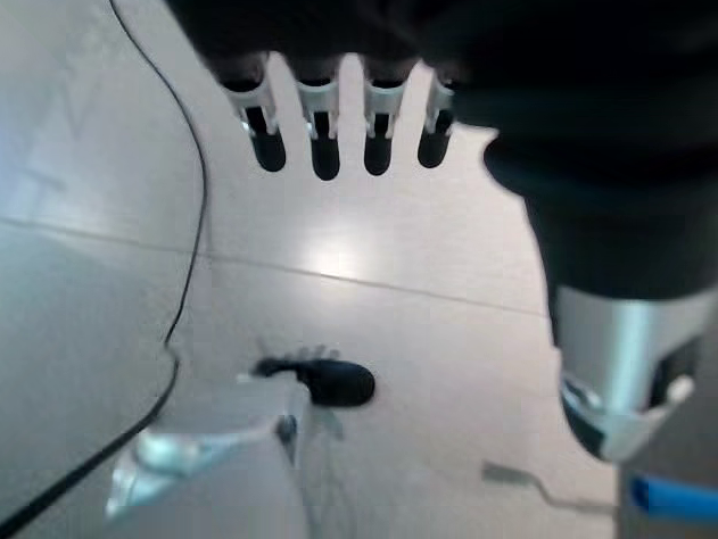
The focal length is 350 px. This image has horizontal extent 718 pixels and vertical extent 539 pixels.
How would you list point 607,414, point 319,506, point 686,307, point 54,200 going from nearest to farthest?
point 686,307, point 607,414, point 319,506, point 54,200

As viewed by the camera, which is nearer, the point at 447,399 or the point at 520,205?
the point at 447,399

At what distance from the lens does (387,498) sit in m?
0.534

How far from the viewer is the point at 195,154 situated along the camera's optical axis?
2.102ft

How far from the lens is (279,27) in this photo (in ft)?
0.233

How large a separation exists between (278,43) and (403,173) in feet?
1.980

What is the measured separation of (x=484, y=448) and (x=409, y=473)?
0.131 meters

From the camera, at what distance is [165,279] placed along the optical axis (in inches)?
23.08

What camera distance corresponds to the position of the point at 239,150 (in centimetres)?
64.2

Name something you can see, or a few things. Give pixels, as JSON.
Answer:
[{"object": "blue grip", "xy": [676, 497]}]

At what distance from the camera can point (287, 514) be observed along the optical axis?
209 mm

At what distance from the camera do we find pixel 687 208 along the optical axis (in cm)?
7.2

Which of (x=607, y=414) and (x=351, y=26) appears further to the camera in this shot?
(x=607, y=414)

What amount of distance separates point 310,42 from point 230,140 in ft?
2.097

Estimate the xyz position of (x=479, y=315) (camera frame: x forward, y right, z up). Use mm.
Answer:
(615, 210, -80)

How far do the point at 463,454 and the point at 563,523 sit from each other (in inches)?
7.90

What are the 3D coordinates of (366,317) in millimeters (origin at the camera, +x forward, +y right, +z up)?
(593, 12, -81)

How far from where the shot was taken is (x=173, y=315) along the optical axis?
0.573 metres
